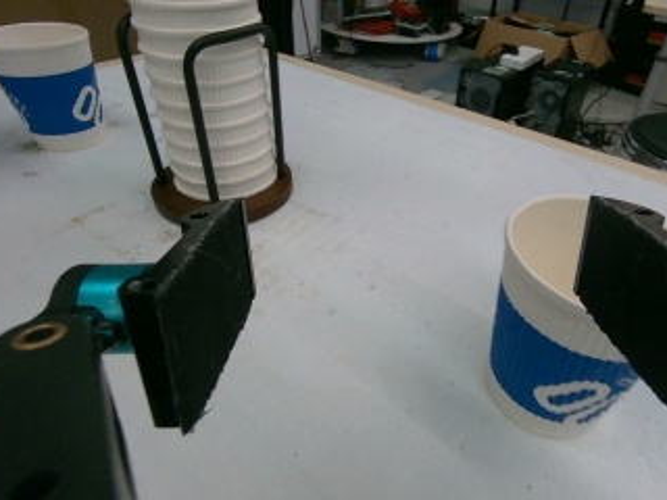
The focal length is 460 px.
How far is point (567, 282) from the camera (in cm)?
22.0
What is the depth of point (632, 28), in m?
2.397
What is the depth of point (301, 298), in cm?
27.3
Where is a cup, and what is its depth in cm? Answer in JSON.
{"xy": [561, 373], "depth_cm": 17.4}
